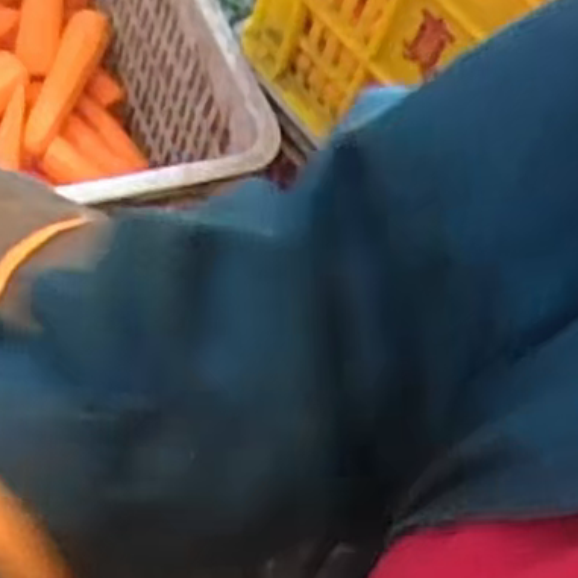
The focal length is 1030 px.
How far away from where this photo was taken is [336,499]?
293 millimetres

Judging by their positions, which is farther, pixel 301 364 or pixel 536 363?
pixel 301 364

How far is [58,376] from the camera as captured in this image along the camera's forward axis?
0.28m

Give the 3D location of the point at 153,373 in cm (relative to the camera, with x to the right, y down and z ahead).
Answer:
(-3.7, 2.3, 28.0)

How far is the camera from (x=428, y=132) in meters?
0.29

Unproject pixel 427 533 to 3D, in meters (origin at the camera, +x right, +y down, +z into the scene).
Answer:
(0.034, 0.061, 0.273)

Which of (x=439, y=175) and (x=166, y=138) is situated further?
(x=166, y=138)

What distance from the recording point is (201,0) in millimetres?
781

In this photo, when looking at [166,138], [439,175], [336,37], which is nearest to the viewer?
[439,175]

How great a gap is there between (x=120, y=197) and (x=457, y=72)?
42.4 cm

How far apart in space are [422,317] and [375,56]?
401 mm

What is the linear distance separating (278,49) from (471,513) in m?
0.54

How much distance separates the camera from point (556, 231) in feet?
0.85

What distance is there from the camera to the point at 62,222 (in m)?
0.47

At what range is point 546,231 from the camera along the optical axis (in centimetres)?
26.2

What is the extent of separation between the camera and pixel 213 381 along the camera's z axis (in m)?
0.28

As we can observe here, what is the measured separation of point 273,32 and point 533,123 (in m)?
0.50

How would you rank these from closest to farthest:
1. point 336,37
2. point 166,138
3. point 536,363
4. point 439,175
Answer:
point 536,363 < point 439,175 < point 336,37 < point 166,138

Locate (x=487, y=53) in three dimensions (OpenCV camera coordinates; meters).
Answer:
(0.054, -0.065, 0.287)

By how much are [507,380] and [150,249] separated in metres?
0.10

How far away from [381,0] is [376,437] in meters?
0.40

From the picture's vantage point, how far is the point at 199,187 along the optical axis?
706 millimetres

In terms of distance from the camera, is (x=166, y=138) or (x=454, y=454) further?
(x=166, y=138)
